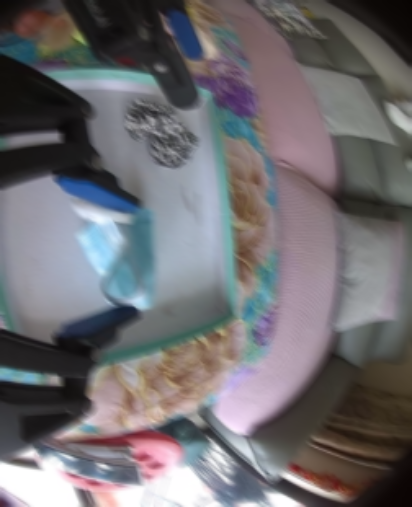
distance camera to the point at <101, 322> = 3.4 inches
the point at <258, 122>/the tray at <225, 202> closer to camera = The tray at <225, 202>
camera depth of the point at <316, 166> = 17.5 inches
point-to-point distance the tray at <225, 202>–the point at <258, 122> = 8.3 inches
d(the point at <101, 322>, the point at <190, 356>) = 6.4 inches
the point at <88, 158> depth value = 2.6 inches
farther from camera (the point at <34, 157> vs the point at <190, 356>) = The point at <190, 356>
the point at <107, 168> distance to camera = 6.3 inches
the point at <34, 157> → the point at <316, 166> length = 25.2 inches
